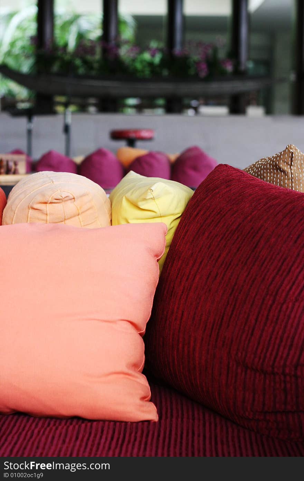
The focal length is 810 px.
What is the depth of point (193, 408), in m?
3.533
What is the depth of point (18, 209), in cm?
377.7
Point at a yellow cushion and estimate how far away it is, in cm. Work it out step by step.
Location: (149, 203)
Edge pixels: (111, 193), (183, 211)
Span in pixels = sqrt((183 - 111)**2 + (211 - 193)**2) = 74 px
Actual span ~ 34.5 cm
Distance from the camera = focal length * actual span / span in pixels = 810 * 34.5 / 74 = 377.6 cm
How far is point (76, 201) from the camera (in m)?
3.755
